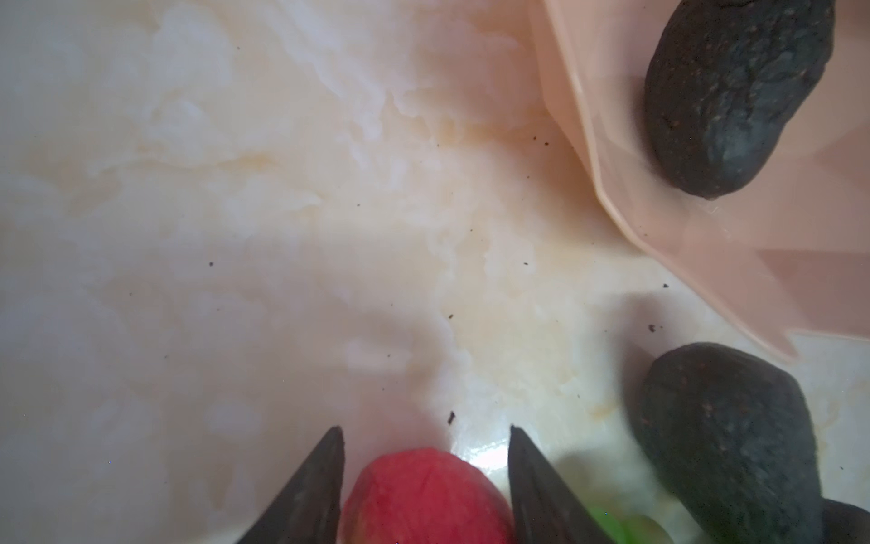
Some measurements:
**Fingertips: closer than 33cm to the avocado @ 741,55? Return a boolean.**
true

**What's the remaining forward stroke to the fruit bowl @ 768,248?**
2.7in

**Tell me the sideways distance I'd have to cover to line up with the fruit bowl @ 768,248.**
right 6.4in

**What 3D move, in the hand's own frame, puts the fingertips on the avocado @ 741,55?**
right 4.7in; up 4.1in; forward 2.9in

